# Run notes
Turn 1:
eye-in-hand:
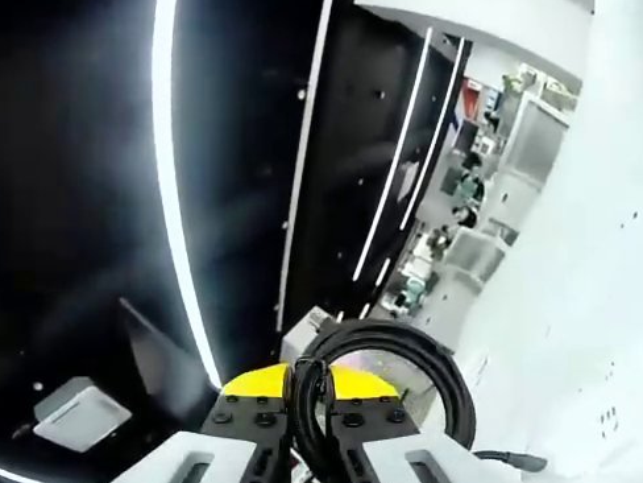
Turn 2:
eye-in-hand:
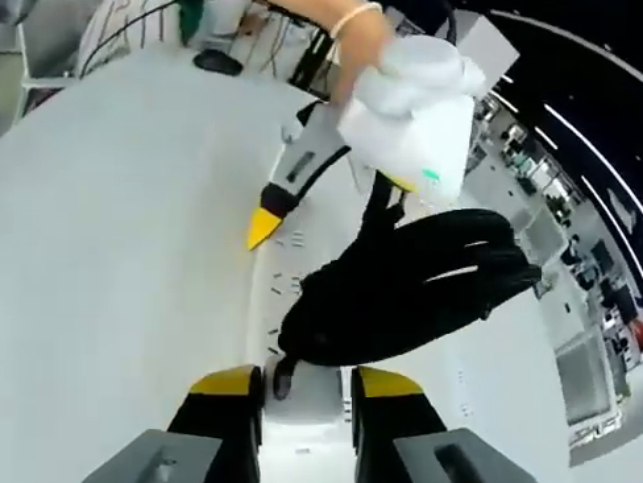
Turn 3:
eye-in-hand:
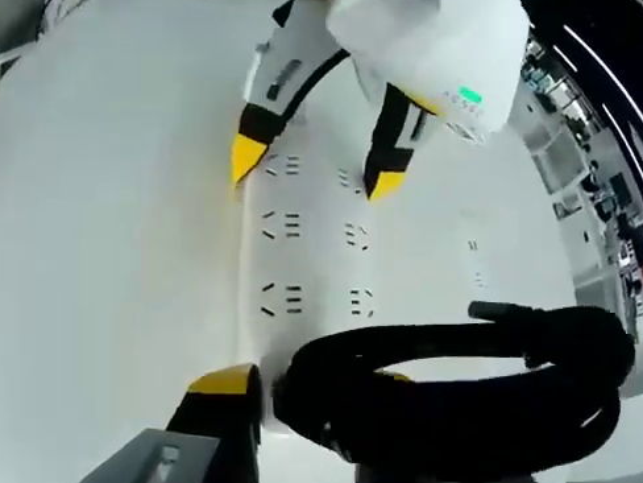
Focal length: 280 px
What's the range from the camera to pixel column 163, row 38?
0.2 m.

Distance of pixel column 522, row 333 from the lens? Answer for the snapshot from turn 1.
About 0.4 m.

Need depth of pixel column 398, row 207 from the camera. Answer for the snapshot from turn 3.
Roughly 0.3 m.

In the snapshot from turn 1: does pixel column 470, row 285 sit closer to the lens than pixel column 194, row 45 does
no

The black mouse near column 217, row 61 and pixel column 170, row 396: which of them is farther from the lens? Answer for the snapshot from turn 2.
The farther one is the black mouse near column 217, row 61.

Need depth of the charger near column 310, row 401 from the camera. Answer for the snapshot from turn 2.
Roughly 0.1 m from the viewpoint.

